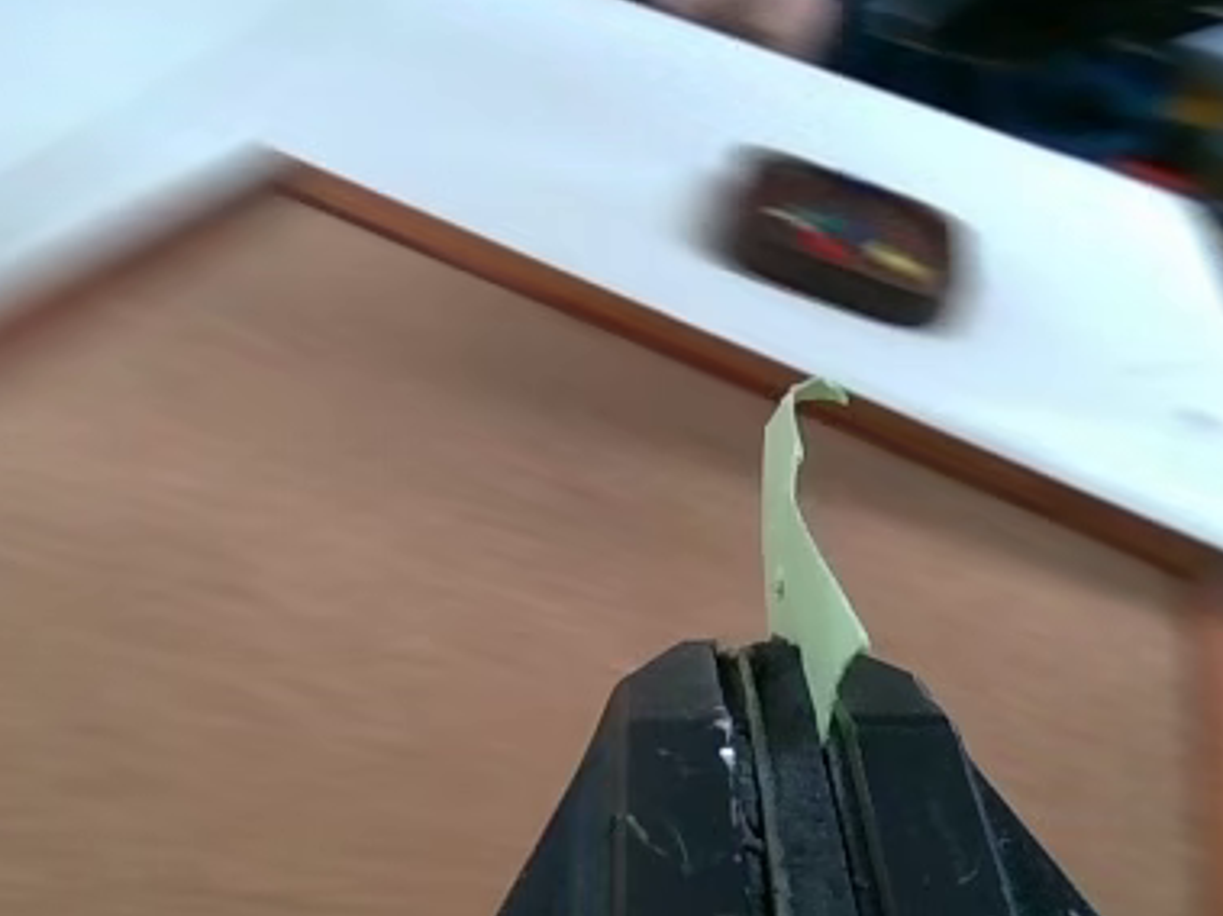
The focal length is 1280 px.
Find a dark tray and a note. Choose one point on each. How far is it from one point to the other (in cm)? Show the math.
Dark tray: pixel (847, 237), depth ≈ 44.5 cm
Note: pixel (805, 566), depth ≈ 9.9 cm
Gap in the image plane ≈ 13.5 cm
Depth gap = 44.5 - 9.9 = 34.6 cm
Total distance = √(gap in the image plane² + depth gap²) = √(13.5² + 34.6²) = 37.1 cm
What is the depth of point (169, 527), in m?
0.238
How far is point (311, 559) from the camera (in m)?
0.242
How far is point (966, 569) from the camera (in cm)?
30.8
